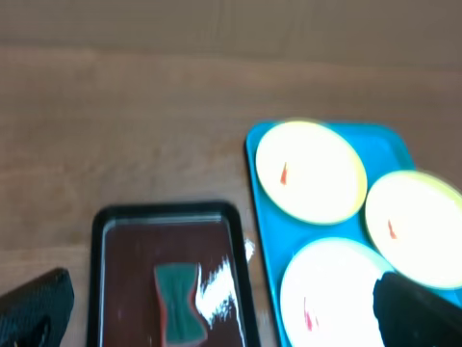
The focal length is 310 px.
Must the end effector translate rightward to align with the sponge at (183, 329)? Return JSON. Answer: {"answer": false}
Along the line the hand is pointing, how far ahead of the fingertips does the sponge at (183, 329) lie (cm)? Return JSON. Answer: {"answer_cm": 18.2}
